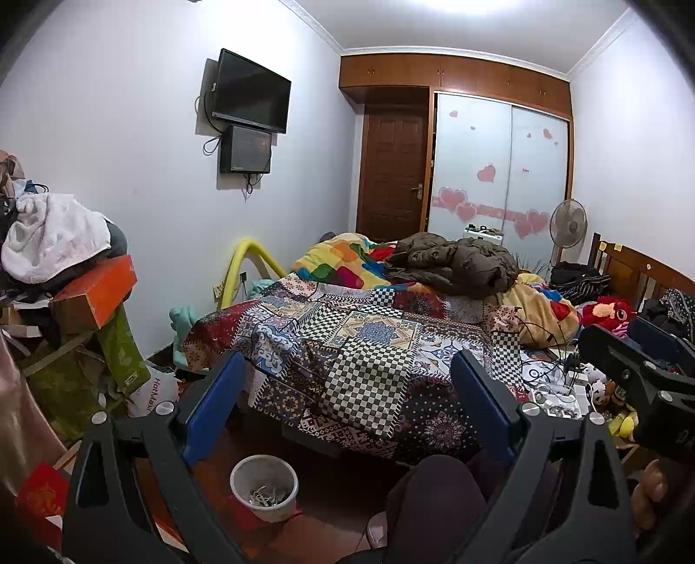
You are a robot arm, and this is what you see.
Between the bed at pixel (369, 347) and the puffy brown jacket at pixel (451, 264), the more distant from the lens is the puffy brown jacket.
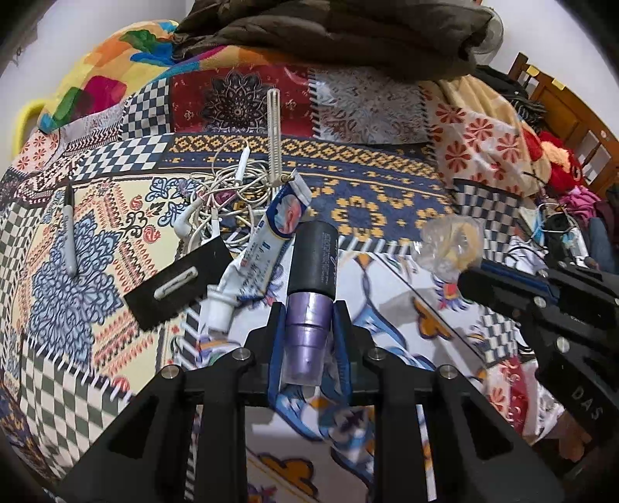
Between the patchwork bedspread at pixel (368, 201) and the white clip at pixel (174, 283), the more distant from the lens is the patchwork bedspread.
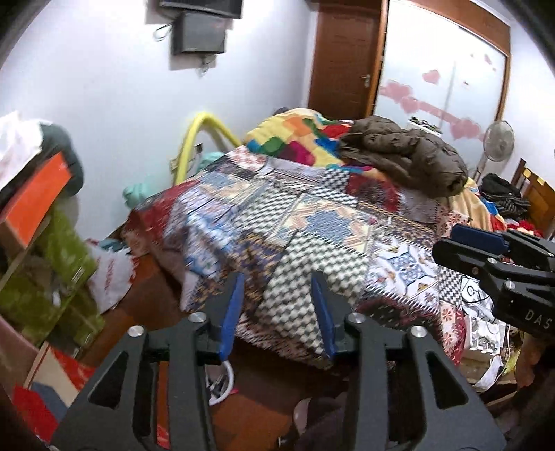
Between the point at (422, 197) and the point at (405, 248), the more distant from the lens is the point at (422, 197).
